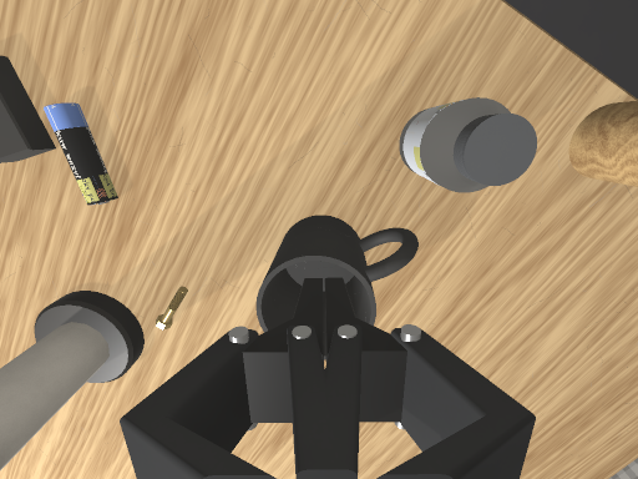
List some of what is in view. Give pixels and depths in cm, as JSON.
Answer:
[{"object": "bolt", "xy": [171, 309], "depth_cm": 27.0}, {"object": "battery", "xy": [81, 152], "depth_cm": 21.9}, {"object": "bottle", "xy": [469, 145], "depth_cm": 13.1}, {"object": "mug", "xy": [335, 248], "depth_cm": 18.0}]

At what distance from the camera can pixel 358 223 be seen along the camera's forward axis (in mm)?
246

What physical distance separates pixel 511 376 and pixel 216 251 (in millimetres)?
294

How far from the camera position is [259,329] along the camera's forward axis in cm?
28.4

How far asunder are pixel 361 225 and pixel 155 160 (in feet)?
0.553

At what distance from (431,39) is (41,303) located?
393 millimetres

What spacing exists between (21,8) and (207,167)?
0.510ft

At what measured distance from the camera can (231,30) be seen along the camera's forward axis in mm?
206

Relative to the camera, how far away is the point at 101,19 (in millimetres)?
207

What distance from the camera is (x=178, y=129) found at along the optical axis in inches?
9.00

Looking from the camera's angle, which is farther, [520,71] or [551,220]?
[551,220]

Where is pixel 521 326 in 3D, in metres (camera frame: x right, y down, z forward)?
(0.178, 0.076, 0.270)

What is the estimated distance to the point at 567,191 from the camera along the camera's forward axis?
230mm

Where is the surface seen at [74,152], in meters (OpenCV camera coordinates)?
(-0.173, -0.061, 0.217)

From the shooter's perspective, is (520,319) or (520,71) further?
(520,319)

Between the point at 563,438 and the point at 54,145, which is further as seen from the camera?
the point at 563,438

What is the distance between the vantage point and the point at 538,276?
254 mm

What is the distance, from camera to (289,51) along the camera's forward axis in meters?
0.208
